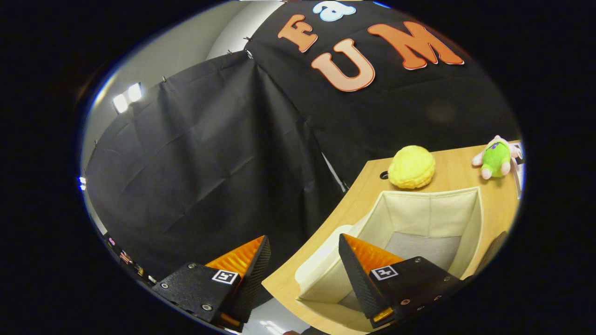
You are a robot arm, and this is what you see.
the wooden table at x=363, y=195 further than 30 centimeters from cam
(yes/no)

Yes.

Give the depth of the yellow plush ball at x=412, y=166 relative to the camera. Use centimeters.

35.9 centimeters.

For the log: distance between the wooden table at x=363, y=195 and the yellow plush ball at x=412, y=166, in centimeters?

24.5 centimeters.

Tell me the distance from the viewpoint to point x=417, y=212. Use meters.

0.215 meters.

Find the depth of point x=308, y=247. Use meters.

0.519 meters.

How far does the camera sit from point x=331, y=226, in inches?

21.1 inches.

